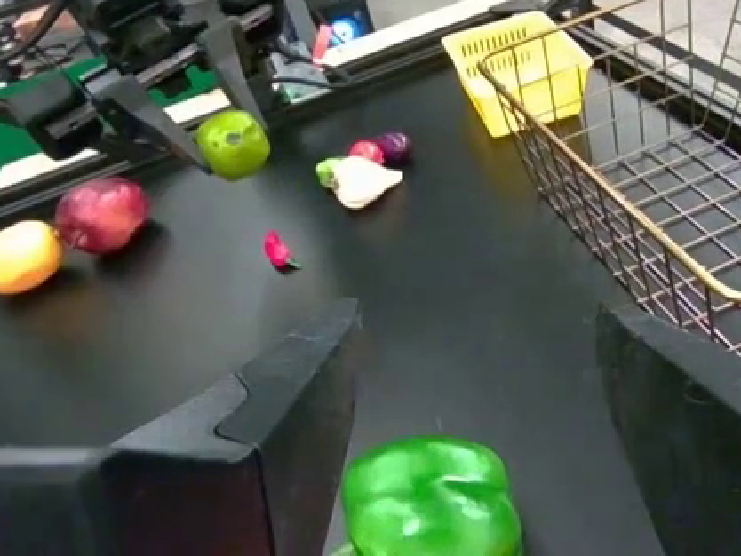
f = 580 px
1. What's the left-right, up-down, front-back correction to get the jaws on the green pepper located at (427,500)? In centimeters, please. Return JSON. Count right and down and forward as positive.
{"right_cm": -1.5, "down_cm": 13.1, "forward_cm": 8.9}
2. Am I, at my fingertips, closer than 14 centimeters to the green lime located at (233,141)? Return JSON.
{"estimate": false}
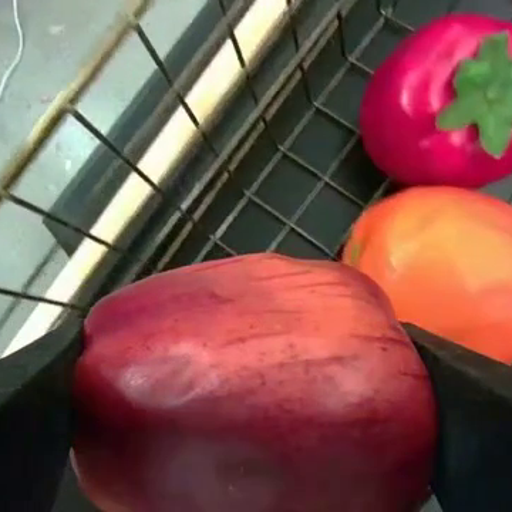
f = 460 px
3. What's the left-right, up-down, front-back correction to get the jaws on the orange fruit? In centimeters, please. Return JSON. Count right and down and forward as positive.
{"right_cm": 7.5, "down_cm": -0.6, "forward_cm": 4.5}
